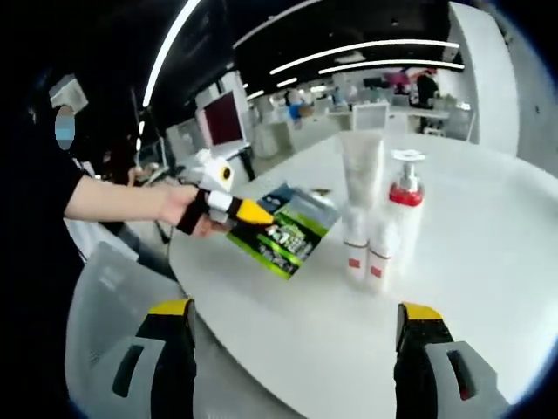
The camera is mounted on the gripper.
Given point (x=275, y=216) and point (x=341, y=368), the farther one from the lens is point (x=275, y=216).
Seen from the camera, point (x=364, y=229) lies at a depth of 7 inches.
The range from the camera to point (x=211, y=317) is 10 inches.
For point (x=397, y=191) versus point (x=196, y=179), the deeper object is point (x=196, y=179).
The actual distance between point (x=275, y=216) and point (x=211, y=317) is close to 8 inches.
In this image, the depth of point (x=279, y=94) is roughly 149 inches.
